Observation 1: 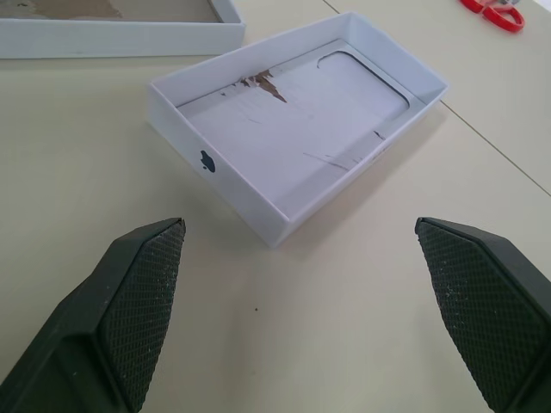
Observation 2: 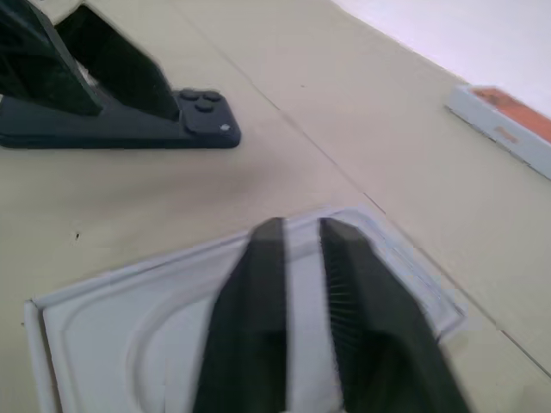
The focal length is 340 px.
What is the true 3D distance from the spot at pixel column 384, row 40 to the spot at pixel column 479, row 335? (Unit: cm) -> 53.8 centimetres
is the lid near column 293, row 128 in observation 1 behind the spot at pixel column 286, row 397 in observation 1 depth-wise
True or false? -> true
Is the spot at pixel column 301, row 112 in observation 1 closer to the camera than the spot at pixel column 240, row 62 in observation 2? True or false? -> true
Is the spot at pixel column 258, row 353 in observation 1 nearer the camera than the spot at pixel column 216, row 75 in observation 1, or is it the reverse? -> the spot at pixel column 258, row 353 in observation 1
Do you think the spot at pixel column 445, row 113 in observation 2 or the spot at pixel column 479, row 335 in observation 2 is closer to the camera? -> the spot at pixel column 479, row 335 in observation 2
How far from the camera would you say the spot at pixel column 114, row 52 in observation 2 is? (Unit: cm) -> 16.4 centimetres
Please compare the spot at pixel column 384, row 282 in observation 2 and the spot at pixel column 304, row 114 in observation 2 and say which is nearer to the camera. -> the spot at pixel column 384, row 282 in observation 2
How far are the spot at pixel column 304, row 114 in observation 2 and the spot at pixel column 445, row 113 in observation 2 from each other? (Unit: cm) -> 20.1 centimetres
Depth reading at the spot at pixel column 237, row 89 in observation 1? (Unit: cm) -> 21.1 centimetres
